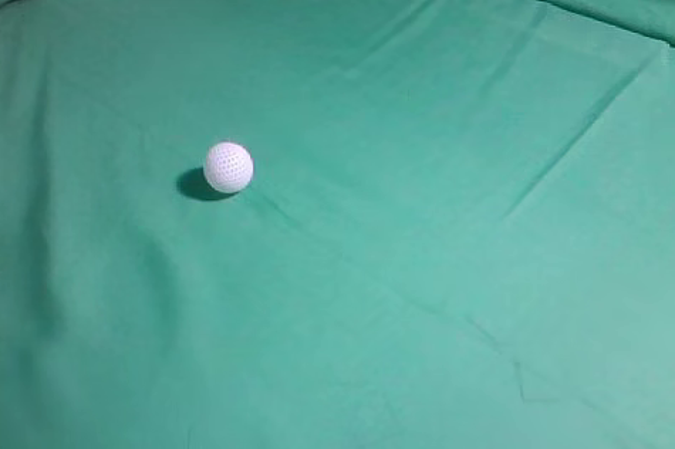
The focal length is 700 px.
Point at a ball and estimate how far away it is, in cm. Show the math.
Location: (229, 162)
Edge pixels: (203, 167), (253, 167)
Apparent size = 253 - 203 = 50 px
Actual size ≈ 4.0 cm
Distance from the camera = focal length * actual size / apparent size = 700 * 4.0 / 50 = 56.0 cm
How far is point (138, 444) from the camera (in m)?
0.45
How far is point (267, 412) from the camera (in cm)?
45.9
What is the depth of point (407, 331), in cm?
48.8
